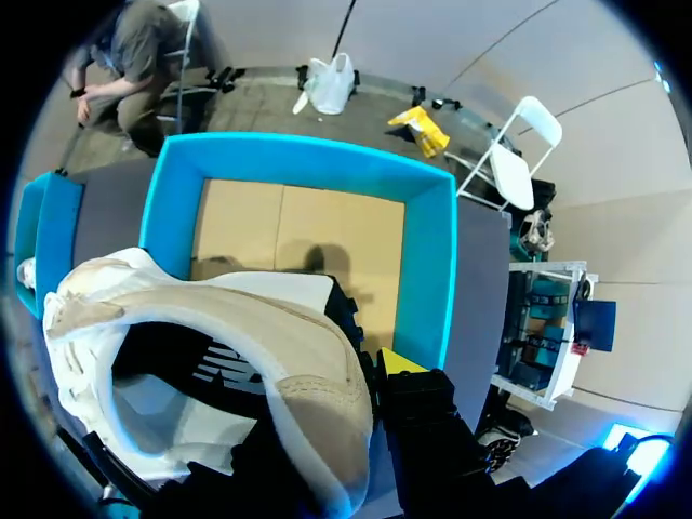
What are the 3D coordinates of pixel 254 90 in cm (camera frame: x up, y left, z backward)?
(111.7, 67.6, -100.6)

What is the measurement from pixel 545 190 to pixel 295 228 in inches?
64.29

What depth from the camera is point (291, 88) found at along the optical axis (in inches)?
42.31

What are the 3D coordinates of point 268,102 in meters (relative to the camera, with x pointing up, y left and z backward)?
(0.997, 0.562, -1.037)

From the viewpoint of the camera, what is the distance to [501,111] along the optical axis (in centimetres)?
127.5

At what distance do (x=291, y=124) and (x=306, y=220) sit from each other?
108.3 centimetres

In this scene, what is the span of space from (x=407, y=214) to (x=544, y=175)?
193.3 cm

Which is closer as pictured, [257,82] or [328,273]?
[328,273]

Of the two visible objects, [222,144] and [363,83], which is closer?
[222,144]

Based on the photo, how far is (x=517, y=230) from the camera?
53.62 inches

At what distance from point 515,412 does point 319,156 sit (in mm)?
1707

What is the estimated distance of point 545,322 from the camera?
0.977m

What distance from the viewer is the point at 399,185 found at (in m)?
0.320

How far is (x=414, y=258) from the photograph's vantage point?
0.351m

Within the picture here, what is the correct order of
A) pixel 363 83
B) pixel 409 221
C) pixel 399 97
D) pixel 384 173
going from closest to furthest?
pixel 384 173 < pixel 409 221 < pixel 363 83 < pixel 399 97

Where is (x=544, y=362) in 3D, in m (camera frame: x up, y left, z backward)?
(-0.539, -1.022, -0.876)

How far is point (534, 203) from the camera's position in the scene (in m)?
1.190

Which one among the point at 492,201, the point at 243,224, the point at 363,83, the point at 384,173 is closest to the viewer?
the point at 384,173

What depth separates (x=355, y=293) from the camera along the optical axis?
1.207 feet

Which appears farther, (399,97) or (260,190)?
(399,97)

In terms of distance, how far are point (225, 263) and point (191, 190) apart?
127 millimetres

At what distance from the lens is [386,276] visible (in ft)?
1.262

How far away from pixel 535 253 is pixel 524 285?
453mm
